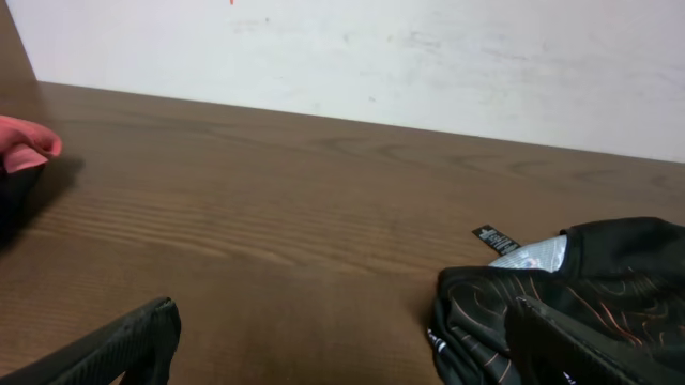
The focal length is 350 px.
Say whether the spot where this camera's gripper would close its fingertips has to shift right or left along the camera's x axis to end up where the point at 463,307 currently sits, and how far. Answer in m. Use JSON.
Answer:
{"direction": "right", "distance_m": 0.089}

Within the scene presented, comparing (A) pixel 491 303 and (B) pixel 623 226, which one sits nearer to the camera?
(A) pixel 491 303

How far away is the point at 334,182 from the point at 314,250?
0.126 meters

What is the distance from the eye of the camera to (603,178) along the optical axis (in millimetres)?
539

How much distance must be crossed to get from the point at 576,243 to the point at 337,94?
0.403 metres

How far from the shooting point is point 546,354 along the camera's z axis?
8.0cm

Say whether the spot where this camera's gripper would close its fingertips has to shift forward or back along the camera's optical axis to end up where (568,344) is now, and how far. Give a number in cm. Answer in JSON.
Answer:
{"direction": "back", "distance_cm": 2.4}

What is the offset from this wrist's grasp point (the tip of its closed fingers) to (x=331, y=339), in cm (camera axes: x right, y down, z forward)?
(-1.0, 7.8, 16.9)

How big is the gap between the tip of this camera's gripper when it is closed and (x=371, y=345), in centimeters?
18.9

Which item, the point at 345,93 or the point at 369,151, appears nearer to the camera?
the point at 369,151

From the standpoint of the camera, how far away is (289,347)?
0.256 metres

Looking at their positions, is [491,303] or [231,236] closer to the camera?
[491,303]

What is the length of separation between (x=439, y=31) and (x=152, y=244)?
18.84 inches

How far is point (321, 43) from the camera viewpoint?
0.540 metres

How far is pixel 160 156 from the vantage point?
0.446m

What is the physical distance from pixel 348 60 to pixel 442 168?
0.746 ft

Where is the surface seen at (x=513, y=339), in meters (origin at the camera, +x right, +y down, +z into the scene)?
(0.046, 0.040, 0.094)

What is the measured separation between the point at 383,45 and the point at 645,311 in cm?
45.8

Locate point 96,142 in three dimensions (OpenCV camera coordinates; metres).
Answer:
(-0.330, -0.067, 0.458)

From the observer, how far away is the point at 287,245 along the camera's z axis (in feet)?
1.119

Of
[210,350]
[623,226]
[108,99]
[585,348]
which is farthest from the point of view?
[108,99]

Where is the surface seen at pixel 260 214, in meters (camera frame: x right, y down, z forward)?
(-0.091, 0.023, 0.375)

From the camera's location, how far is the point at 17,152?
31.0cm

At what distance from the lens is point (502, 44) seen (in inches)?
20.82

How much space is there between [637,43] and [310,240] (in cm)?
57.4

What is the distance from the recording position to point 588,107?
57.7 cm

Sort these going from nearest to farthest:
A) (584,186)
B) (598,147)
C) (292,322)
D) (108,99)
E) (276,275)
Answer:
(292,322)
(276,275)
(584,186)
(108,99)
(598,147)
